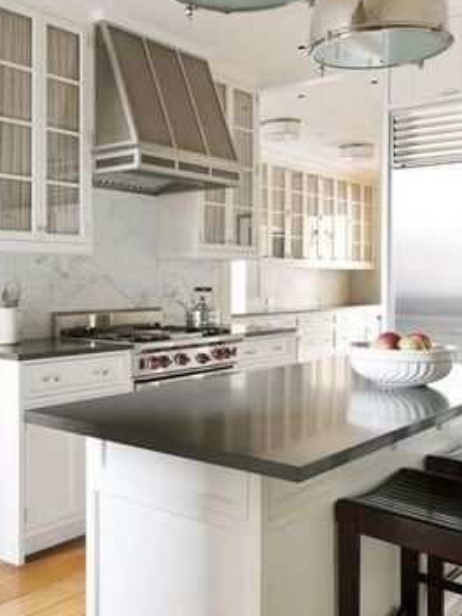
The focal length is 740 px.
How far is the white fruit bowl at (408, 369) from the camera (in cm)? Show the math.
Endpoints: (349, 363), (453, 365)
True size: about 31.2 cm
Apparent size = sqrt((453 - 349)^2 + (365 - 363)^2) = 104 px
Depth = focal length * true size / apparent size = 740 * 31.2 / 104 = 222.0 cm
